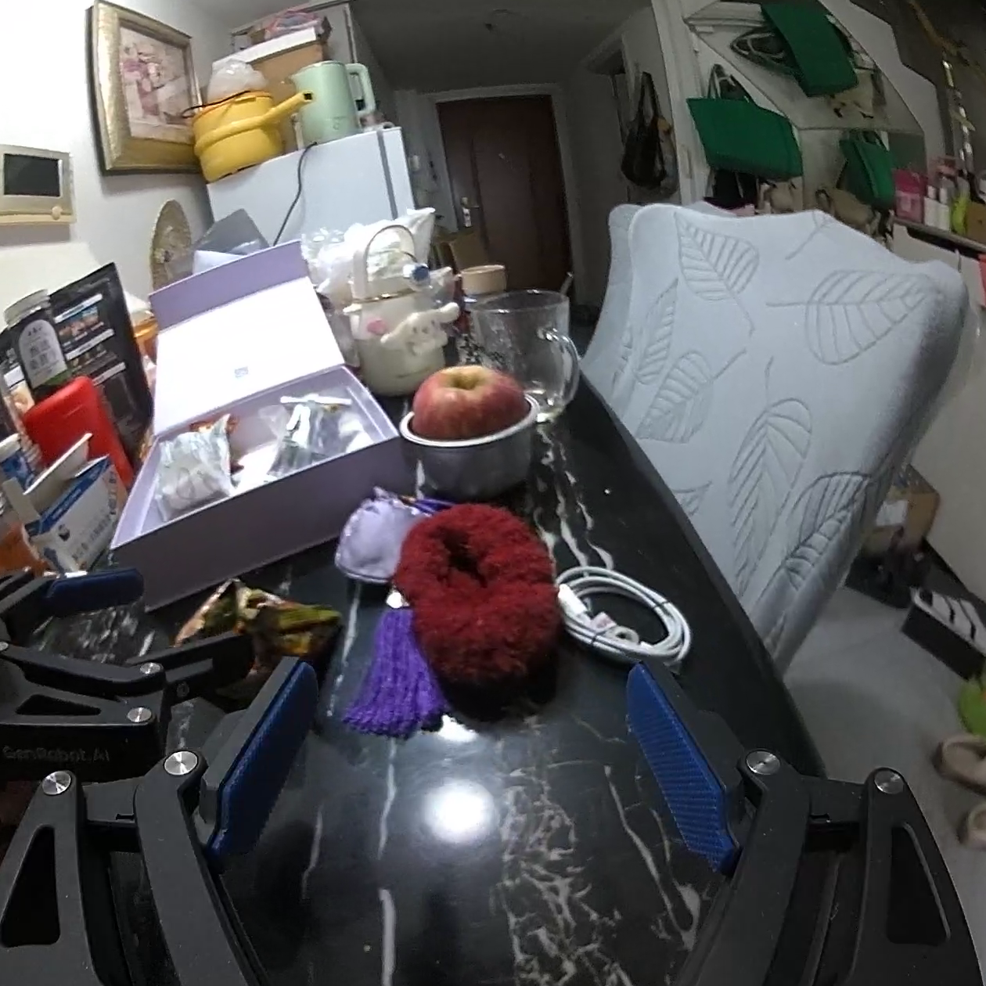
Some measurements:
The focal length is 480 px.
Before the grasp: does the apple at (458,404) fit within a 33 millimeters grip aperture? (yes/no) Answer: No
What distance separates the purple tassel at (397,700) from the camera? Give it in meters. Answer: Roughly 0.211 meters
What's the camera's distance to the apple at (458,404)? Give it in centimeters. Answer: Roughly 29.6 centimeters
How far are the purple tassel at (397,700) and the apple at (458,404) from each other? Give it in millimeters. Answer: Roughly 181 millimeters
